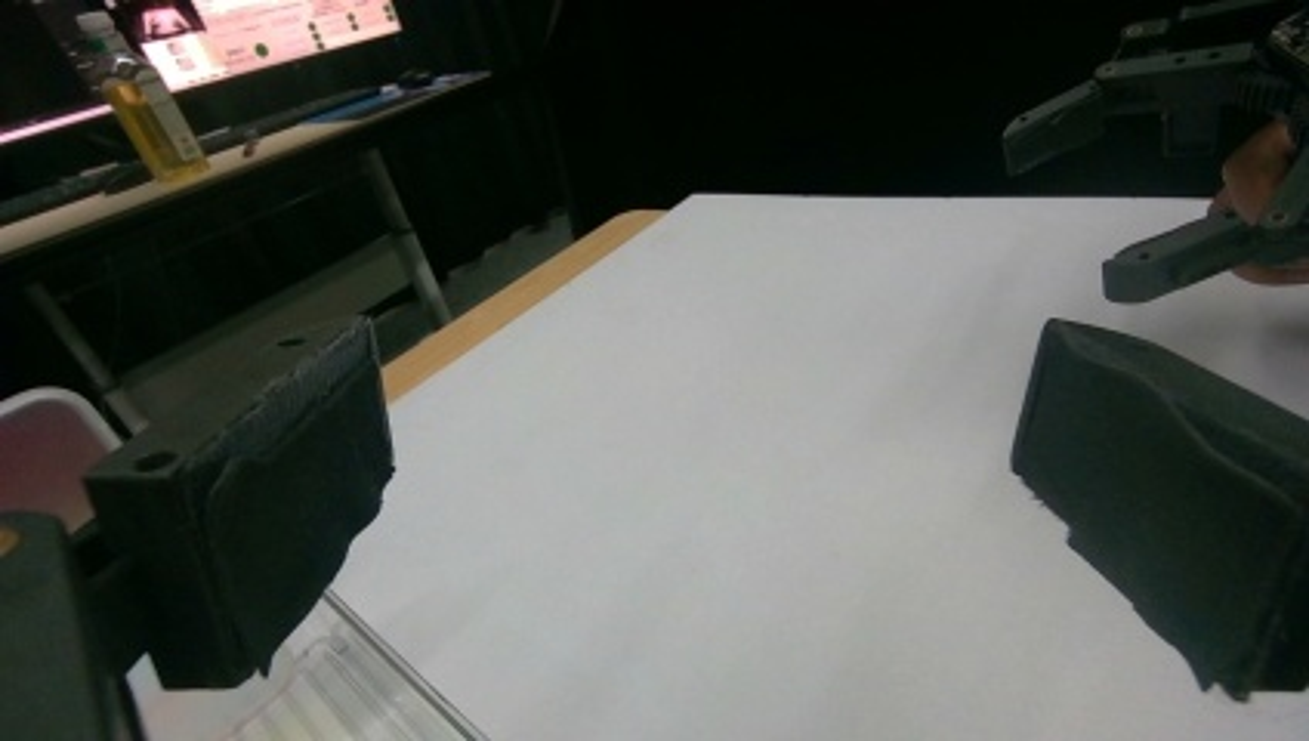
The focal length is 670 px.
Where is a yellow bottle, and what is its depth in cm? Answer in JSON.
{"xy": [134, 87], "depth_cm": 101.9}
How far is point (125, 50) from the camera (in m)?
1.026
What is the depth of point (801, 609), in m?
0.256
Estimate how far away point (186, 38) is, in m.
1.333
